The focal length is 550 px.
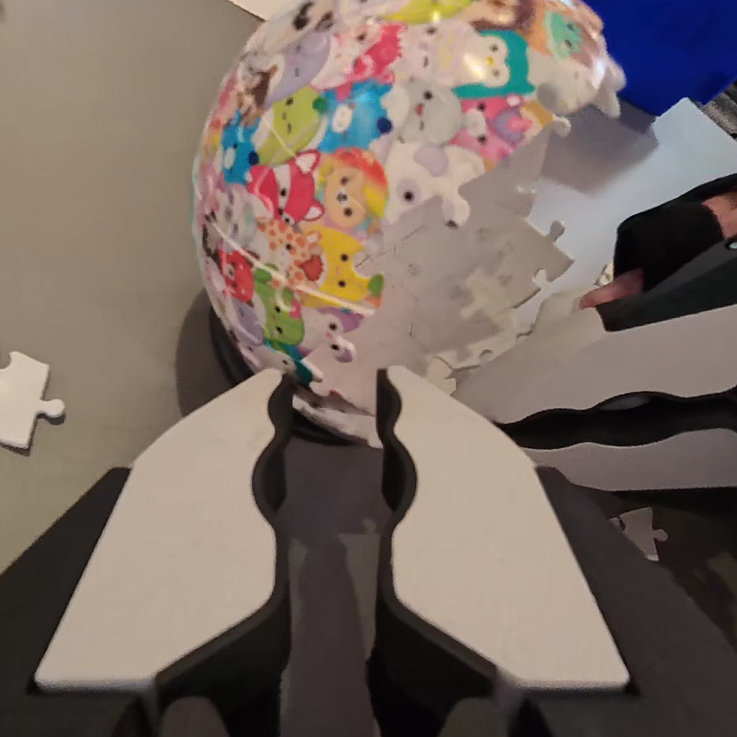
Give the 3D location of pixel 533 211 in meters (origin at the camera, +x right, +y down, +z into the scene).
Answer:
(0.098, -0.091, 0.350)

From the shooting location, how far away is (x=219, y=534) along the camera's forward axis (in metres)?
0.078

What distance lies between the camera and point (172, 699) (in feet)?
0.191

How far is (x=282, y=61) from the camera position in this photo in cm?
11.8

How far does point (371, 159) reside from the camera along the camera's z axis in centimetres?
11.1

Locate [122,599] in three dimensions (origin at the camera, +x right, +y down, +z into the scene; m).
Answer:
(-0.032, 0.030, 0.067)

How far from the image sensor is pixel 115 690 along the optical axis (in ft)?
0.187

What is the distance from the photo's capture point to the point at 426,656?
66 mm

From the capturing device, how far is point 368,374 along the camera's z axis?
133 mm

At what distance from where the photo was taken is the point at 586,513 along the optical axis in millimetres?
85

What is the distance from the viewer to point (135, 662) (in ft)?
0.196
